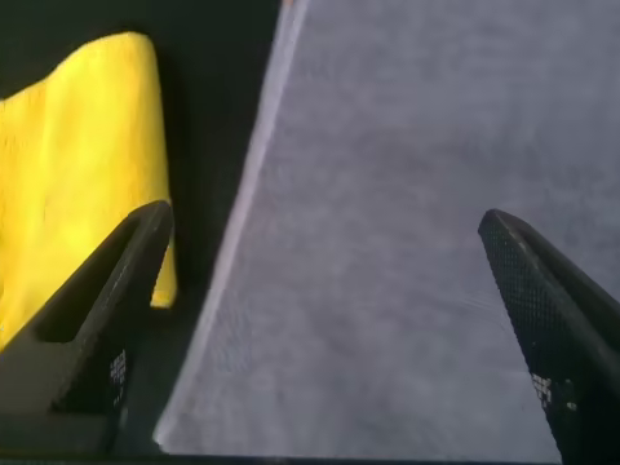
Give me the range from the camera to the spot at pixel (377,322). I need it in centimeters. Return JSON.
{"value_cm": 19.2}

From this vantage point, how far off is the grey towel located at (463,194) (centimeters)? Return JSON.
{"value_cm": 19.2}

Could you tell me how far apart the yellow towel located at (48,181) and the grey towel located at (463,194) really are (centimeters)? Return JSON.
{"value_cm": 20.2}

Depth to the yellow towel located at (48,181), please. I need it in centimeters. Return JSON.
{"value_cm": 20.5}

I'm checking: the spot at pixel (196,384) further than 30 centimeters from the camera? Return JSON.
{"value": false}

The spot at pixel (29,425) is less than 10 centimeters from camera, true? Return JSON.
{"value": true}

